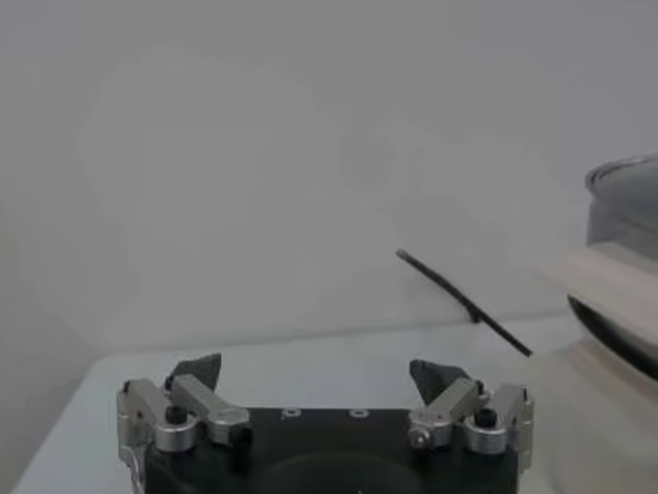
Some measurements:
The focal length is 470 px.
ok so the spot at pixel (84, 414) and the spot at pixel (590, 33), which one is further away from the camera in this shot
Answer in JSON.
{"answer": "spot at pixel (590, 33)"}
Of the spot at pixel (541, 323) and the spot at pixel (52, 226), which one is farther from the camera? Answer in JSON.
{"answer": "spot at pixel (541, 323)"}
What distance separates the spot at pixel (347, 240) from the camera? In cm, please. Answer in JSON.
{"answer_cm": 51.4}
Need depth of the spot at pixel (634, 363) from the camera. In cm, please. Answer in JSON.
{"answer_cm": 24.3}
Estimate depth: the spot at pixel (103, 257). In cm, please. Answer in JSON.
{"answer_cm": 47.2}
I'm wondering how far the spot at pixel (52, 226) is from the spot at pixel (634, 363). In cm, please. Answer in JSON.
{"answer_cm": 48.6}
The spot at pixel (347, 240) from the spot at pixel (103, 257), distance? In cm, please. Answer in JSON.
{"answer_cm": 25.8}
